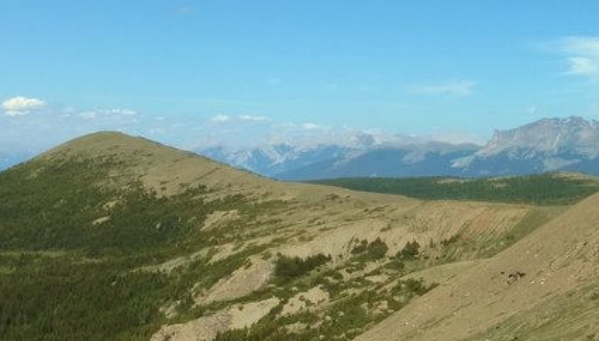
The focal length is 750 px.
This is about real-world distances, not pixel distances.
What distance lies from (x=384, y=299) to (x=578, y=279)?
3019 centimetres

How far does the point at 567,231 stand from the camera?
6072cm

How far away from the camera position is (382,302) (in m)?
77.6

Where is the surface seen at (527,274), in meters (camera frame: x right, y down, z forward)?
(16.92, 7.68, 56.31)

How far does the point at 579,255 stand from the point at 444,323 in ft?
35.4

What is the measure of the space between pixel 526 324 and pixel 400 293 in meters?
33.8

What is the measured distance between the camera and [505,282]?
188ft

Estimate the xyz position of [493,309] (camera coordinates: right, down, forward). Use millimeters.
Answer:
(13364, 9550, 52184)

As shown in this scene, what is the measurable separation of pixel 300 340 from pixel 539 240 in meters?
25.0

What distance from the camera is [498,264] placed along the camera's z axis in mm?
61499

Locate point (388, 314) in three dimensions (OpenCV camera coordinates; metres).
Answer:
(8.57, 13.99, 73.09)

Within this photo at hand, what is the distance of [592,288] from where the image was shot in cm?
4759

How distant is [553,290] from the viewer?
50651mm

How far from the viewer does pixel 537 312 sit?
47.3 meters

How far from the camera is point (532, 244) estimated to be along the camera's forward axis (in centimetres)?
6201

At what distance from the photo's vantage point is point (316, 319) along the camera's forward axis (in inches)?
3118

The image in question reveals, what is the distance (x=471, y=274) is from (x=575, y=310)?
61.2ft

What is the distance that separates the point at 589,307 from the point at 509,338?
4.98 metres
